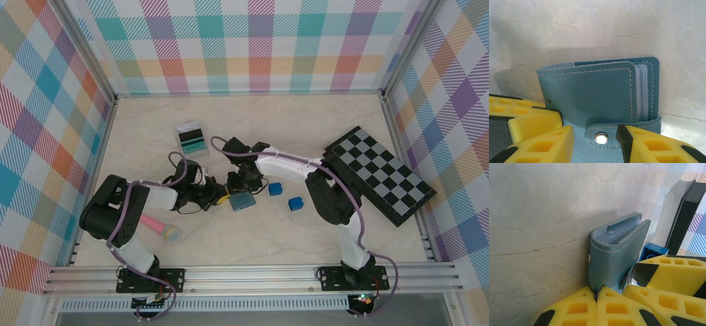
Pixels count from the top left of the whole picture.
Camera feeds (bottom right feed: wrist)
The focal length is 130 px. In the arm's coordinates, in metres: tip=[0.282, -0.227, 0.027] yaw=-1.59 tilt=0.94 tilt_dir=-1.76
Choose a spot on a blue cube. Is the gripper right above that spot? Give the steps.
Blue cube: at (654, 252)
Going straight down, the gripper lands at: (583, 287)
Offset right in the picture ≈ 0.136 m
Offset up in the picture ≈ -0.040 m (measured in the arm's xy plane; from this camera angle, the point appears above the landing spot)
Picture right, in the arm's axes = (cos(yaw), sin(yaw)) = (cos(-1.59), sin(-1.59)) = (-0.019, -1.000)
Picture up, in the arm's axes = (-sin(yaw), cos(yaw)) = (1.000, -0.019)
Move = offset right × picture right + offset up × picture up = 0.136 × (-0.019, -1.000) + (-0.040) × (1.000, -0.019) = (-0.043, -0.135) m
New position = tip + move = (0.282, -0.227) + (-0.043, -0.135) = (0.239, -0.362) m
Distance to move = √((-0.043)² + (-0.135)²) = 0.142 m
Lined up (within 0.02 m)? 0.142 ≥ 0.02, so no
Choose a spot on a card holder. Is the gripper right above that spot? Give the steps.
Card holder: at (614, 254)
Going straight down, the gripper lands at: (583, 287)
Offset right in the picture ≈ 0.006 m
Offset up in the picture ≈ 0.036 m
Picture right, in the arm's axes = (cos(yaw), sin(yaw)) = (cos(-1.59), sin(-1.59)) = (-0.019, -1.000)
Picture up, in the arm's axes = (-sin(yaw), cos(yaw)) = (1.000, -0.019)
Move = offset right × picture right + offset up × picture up = 0.006 × (-0.019, -1.000) + 0.036 × (1.000, -0.019) = (0.036, -0.007) m
New position = tip + move = (0.282, -0.227) + (0.036, -0.007) = (0.318, -0.234) m
Distance to move = √(0.036² + (-0.007)²) = 0.037 m
Lined up (within 0.02 m)? 0.037 ≥ 0.02, so no
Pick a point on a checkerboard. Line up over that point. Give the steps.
Checkerboard: at (684, 214)
Going straight down, the gripper lands at: (583, 287)
Offset right in the picture ≈ 0.388 m
Offset up in the picture ≈ -0.055 m (measured in the arm's xy plane; from this camera angle, the point appears above the landing spot)
Picture right, in the arm's axes = (cos(yaw), sin(yaw)) = (cos(-1.59), sin(-1.59)) = (-0.019, -1.000)
Picture up, in the arm's axes = (-sin(yaw), cos(yaw)) = (1.000, -0.019)
Move = offset right × picture right + offset up × picture up = 0.388 × (-0.019, -1.000) + (-0.055) × (1.000, -0.019) = (-0.062, -0.387) m
New position = tip + move = (0.282, -0.227) + (-0.062, -0.387) = (0.220, -0.614) m
Distance to move = √((-0.062)² + (-0.387)²) = 0.392 m
Lined up before moving (within 0.02 m)? 0.392 ≥ 0.02, so no
